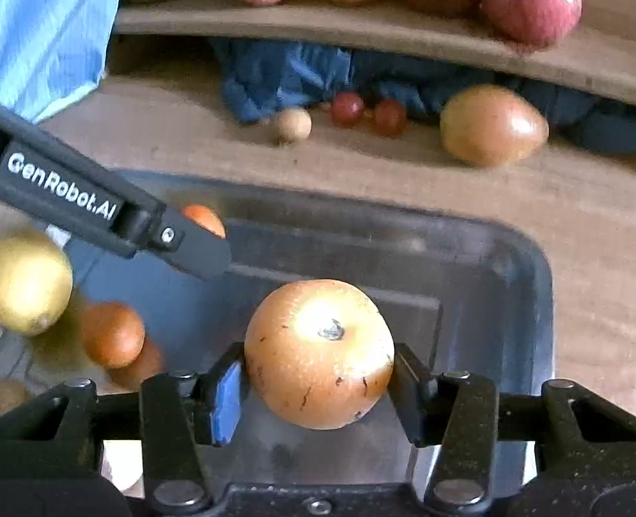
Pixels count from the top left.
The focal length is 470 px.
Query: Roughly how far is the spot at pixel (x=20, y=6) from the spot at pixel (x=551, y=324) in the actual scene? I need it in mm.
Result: About 467 mm apart.
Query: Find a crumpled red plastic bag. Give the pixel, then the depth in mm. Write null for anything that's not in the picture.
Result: null
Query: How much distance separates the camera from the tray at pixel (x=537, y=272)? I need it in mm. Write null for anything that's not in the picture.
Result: 221 mm or so.
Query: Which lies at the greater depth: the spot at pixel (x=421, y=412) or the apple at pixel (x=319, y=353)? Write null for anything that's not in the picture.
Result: The apple at pixel (x=319, y=353) is further away.
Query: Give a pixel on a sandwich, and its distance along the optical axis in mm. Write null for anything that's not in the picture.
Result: null
